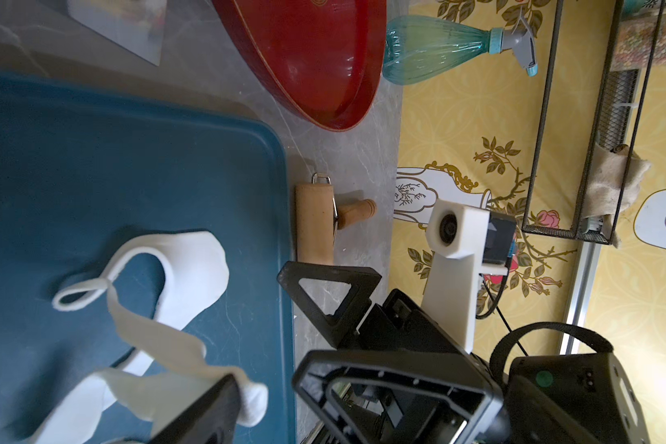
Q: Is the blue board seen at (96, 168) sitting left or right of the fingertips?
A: left
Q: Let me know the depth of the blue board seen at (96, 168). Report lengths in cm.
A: 14.1 cm
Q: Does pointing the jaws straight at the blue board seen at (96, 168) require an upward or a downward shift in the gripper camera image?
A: up
